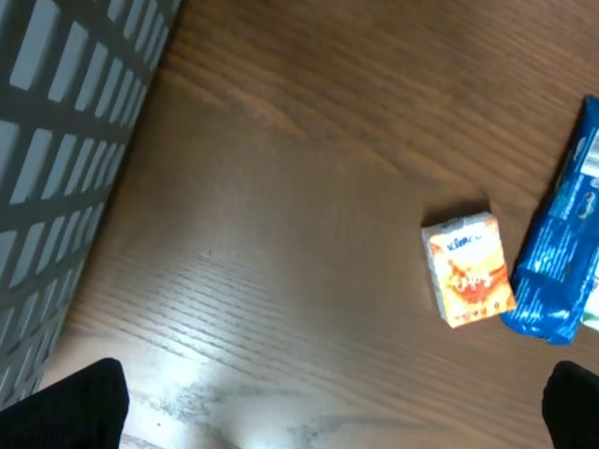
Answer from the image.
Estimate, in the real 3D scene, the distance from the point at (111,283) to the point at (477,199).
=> 27.9 cm
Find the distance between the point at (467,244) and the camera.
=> 30.4 cm
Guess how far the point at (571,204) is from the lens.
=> 31.1 cm
